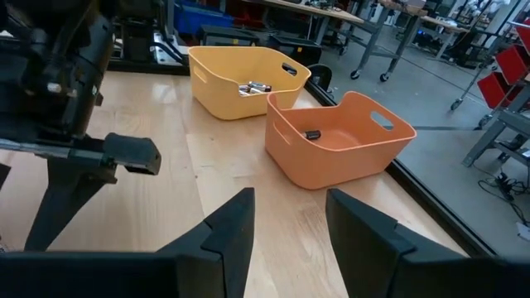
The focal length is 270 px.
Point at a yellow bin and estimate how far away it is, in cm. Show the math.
Position in the image: (225, 66)
Edge pixels: (191, 83), (304, 83)
Apparent span = 304 - 191 = 113 px
Actual span ~ 20.4 cm
Depth = focal length * actual span / apparent span = 270 * 20.4 / 113 = 48.7 cm
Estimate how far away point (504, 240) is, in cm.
169.0
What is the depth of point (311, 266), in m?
0.268
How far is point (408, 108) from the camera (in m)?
3.176
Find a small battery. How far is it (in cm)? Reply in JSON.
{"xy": [313, 133], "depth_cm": 45.6}
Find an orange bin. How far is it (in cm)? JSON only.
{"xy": [332, 161], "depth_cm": 32.7}
